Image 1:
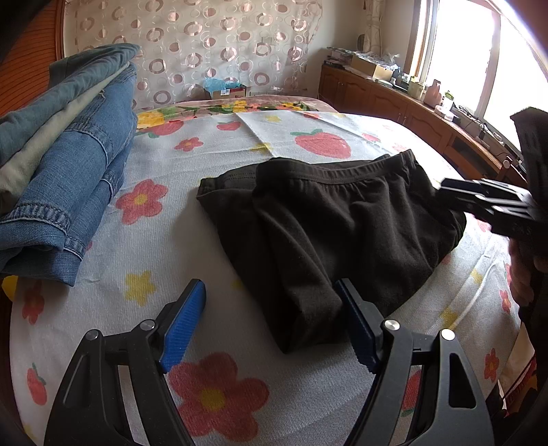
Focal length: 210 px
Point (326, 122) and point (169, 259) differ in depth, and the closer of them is point (169, 259).
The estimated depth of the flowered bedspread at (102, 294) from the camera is 11.2 cm.
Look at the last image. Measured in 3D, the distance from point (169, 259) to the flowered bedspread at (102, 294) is 6.1 cm.
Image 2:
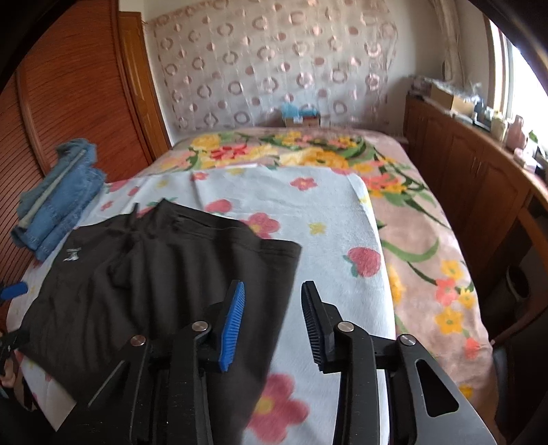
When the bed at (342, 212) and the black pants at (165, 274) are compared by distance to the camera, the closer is the black pants.
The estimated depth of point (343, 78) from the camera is 155.0 cm.
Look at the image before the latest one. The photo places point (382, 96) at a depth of 124.6 cm.
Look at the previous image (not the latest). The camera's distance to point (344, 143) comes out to 26.8 cm.
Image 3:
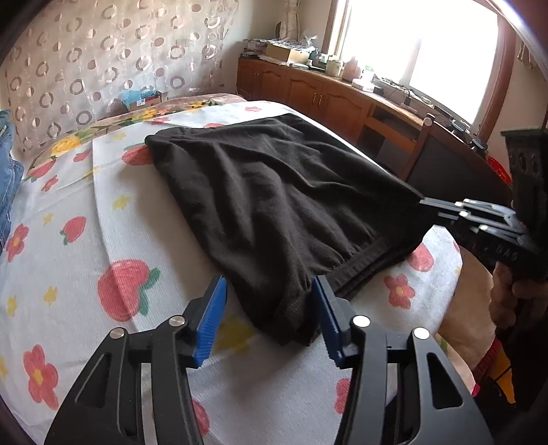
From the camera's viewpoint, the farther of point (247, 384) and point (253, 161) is point (253, 161).
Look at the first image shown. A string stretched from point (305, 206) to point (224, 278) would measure 7.0 cm.
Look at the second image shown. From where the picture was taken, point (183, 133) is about 213.3 cm away.
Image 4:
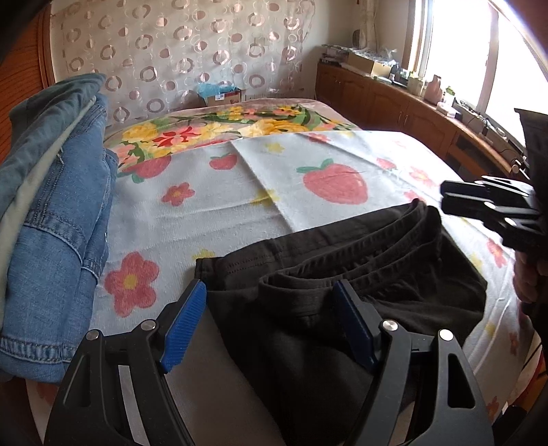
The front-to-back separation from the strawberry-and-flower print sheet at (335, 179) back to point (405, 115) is 87.2 cm.
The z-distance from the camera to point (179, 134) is 87.6 cm.
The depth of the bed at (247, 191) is 21.3 cm.
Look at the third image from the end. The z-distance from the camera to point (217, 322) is 8.5 cm.
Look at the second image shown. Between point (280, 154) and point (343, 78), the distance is 130.6 cm.
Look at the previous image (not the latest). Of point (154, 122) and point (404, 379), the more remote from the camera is point (154, 122).
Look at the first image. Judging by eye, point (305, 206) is 13.2 cm from the camera.
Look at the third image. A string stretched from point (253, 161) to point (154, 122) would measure 23.6 cm.
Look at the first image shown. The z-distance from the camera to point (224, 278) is 13.3 cm.
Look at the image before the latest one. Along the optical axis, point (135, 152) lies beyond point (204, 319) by 15.8 cm.
